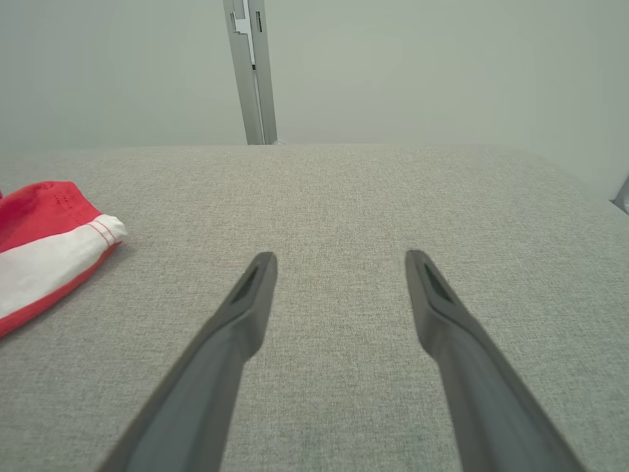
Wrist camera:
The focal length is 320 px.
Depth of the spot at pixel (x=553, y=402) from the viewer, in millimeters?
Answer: It's about 164 mm away.
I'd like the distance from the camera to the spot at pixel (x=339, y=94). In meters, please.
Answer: Looks like 0.701 m.
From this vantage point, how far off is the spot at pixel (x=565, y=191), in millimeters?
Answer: Roughly 331 mm from the viewpoint.
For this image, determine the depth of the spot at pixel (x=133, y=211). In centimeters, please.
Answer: 29.8 cm or so.
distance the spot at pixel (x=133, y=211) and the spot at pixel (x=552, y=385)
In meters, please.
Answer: My estimate is 0.339 m.
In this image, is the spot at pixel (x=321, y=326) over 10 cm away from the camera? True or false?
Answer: True.
